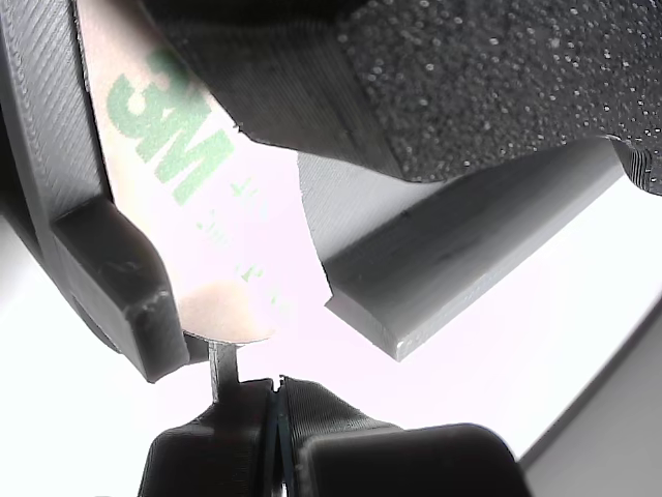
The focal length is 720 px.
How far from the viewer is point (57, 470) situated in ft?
0.56

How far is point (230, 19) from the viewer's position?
6.1cm

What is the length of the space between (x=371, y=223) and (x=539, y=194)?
41 millimetres

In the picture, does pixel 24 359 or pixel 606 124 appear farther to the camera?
pixel 24 359

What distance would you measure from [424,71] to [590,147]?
0.12 metres

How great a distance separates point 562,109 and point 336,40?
2.7 centimetres

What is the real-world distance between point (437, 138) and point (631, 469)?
72.0cm

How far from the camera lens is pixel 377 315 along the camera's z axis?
12.3 centimetres

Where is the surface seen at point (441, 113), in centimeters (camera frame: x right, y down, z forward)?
(0.9, -1.5, 6.7)

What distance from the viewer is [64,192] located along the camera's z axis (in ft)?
0.27

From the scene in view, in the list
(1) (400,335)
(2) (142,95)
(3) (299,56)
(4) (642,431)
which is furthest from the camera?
(4) (642,431)

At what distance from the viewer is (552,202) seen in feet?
0.49

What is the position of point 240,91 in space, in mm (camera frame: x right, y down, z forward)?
(-10, -18, 71)

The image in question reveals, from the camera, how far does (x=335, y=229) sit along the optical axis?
0.419ft

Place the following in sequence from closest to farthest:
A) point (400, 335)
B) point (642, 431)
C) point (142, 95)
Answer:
1. point (142, 95)
2. point (400, 335)
3. point (642, 431)

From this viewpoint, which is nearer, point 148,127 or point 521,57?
point 521,57

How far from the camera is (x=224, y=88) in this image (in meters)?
0.07

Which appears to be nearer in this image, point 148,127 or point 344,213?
point 148,127

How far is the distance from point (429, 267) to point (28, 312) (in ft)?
0.27

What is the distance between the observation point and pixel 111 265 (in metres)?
0.07

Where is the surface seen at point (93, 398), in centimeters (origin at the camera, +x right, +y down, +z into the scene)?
(-6.2, 3.3, 16.7)

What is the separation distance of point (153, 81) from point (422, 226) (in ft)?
0.23

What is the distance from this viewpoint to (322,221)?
0.405 ft
